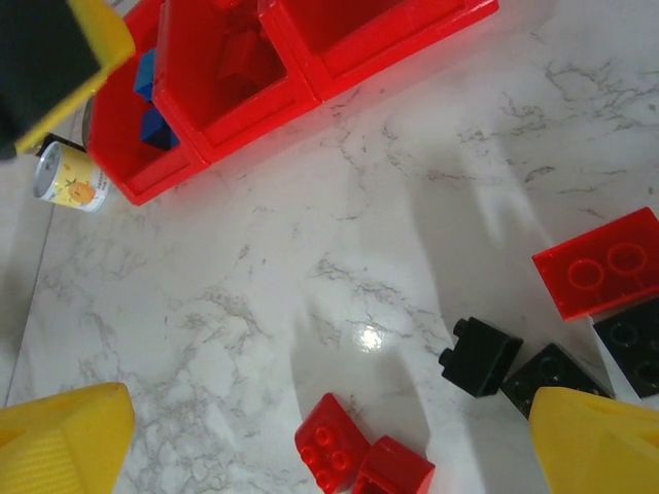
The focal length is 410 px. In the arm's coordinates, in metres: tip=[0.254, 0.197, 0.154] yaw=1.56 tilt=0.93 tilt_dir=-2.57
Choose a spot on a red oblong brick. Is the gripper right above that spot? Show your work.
Red oblong brick: pixel (597, 262)
Spot straight below the gripper: (482, 394)
Gap right in the image ≈ 0.051 m
Gap up in the image ≈ 0.054 m
Image right, in the arm's axes = (cos(yaw), sin(yaw)) = (cos(1.56), sin(1.56)) = (0.011, 1.000)
Image up, in the arm's axes = (-sin(yaw), cos(yaw)) = (-1.000, 0.011)
Move = gap right × image right + gap up × image up = 0.051 × (0.011, 1.000) + 0.054 × (-1.000, 0.011) = (-0.053, 0.052) m
New position = tip + move = (0.254, 0.197) + (-0.053, 0.052) = (0.201, 0.249) m
Distance to move = √((-0.053)² + 0.052²) = 0.074 m
Lined up (within 0.02 m)? 0.074 ≥ 0.02, so no
